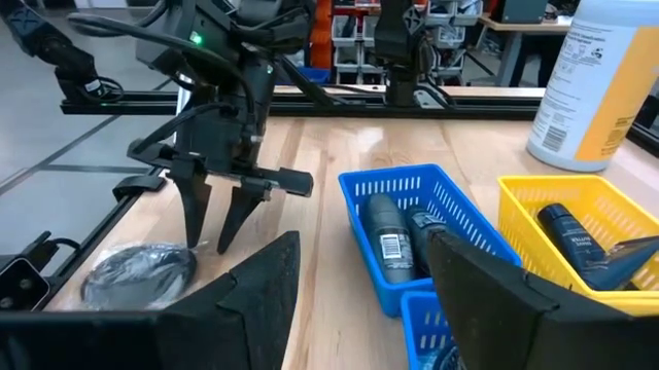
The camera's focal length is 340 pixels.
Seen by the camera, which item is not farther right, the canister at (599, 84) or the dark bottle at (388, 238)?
the dark bottle
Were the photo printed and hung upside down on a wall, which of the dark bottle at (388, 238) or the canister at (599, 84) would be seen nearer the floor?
the canister
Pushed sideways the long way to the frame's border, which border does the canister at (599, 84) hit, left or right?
left
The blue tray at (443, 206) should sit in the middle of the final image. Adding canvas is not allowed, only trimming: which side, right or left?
left
